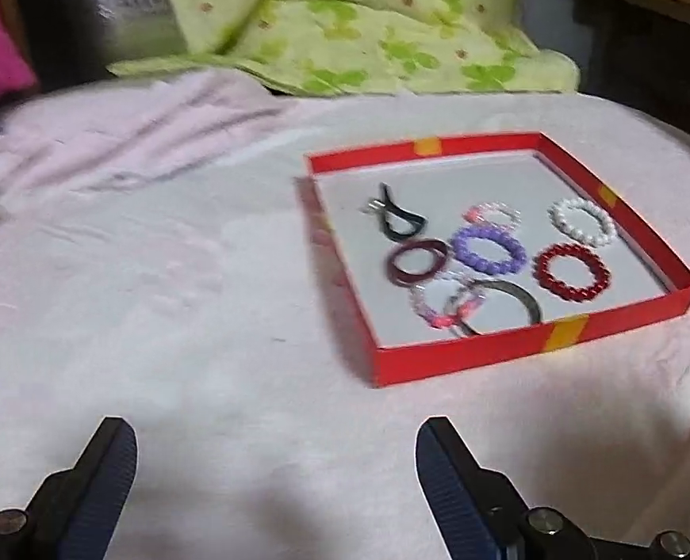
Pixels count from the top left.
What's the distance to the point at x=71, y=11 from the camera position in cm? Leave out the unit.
83.8
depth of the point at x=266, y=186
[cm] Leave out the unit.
48.5
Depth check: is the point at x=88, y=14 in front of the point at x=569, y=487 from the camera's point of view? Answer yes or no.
No
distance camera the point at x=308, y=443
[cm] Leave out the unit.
25.7
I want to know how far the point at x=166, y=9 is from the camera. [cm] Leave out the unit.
86.9
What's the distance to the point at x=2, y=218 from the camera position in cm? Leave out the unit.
51.8
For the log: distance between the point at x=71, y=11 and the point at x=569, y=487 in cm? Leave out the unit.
118.4
